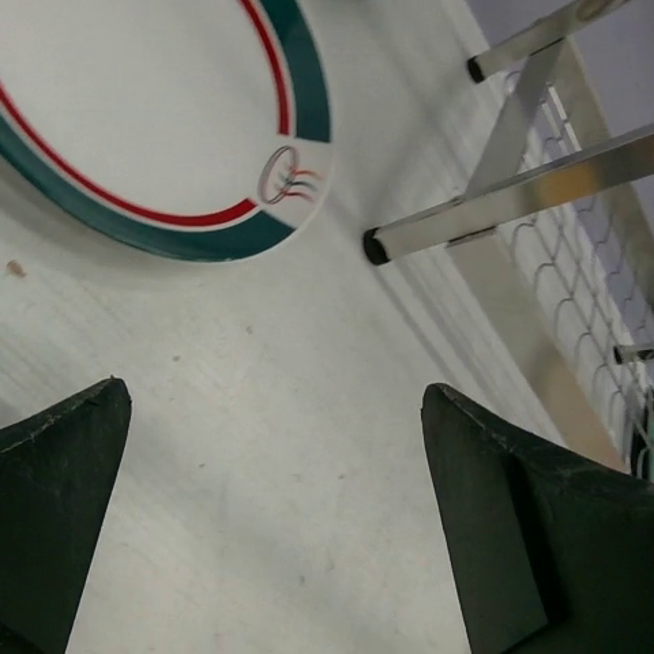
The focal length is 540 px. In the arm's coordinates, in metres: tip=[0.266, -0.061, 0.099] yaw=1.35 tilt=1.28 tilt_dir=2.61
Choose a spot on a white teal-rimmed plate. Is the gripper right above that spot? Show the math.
White teal-rimmed plate: at (170, 121)
Going straight down, the gripper lands at: (121, 415)
Gap right in the picture ≈ 0.008 m
Gap up in the picture ≈ 0.133 m
Picture right, in the arm's axes = (cos(yaw), sin(yaw)) = (cos(1.35), sin(1.35)) = (0.219, 0.976)
Picture up, in the arm's axes = (-sin(yaw), cos(yaw)) = (-0.976, 0.219)
Move = gap right * picture right + gap up * picture up = 0.008 * (0.219, 0.976) + 0.133 * (-0.976, 0.219) = (-0.128, 0.037) m
Goal = tip + move = (0.266, -0.061) + (-0.128, 0.037) = (0.138, -0.024) m
Distance to move = sqrt((-0.128)^2 + 0.037^2) = 0.133 m
Lined up (within 0.02 m)? 0.133 >= 0.02, so no
